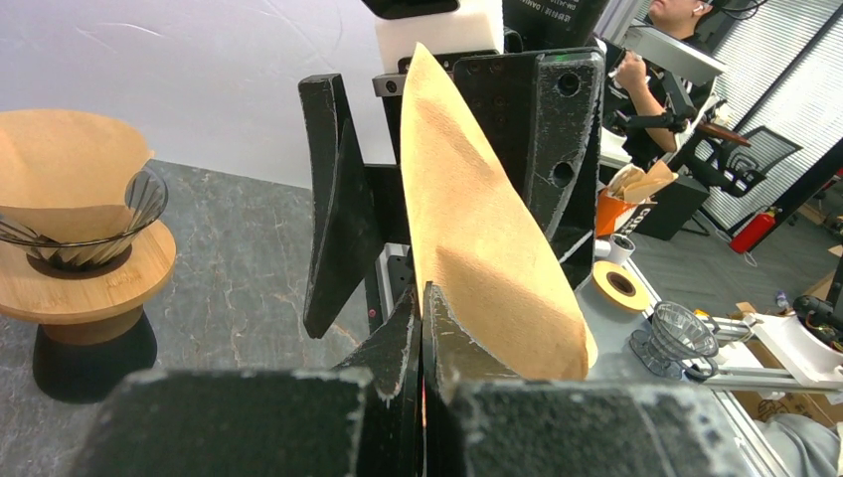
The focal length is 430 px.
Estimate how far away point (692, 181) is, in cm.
301.8
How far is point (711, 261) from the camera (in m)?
3.099
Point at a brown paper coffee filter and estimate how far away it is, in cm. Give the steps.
Position in the image: (481, 248)
Edge pixels: (414, 262), (521, 199)
Apparent size = √((521 - 414)² + (262 - 199)²) = 124 px
Real size ≈ 4.1 cm
Distance = focal length × real size / apparent size = 430 × 4.1 / 124 = 14.2 cm
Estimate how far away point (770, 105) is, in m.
3.430
